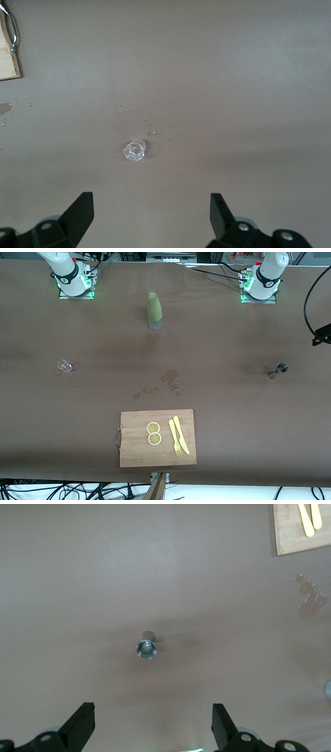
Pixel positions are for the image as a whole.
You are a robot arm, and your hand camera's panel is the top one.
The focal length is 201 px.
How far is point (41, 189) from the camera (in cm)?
58.0
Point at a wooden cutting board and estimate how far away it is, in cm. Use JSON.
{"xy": [8, 56], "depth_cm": 50.5}
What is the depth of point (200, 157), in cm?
55.3
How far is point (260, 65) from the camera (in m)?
0.512
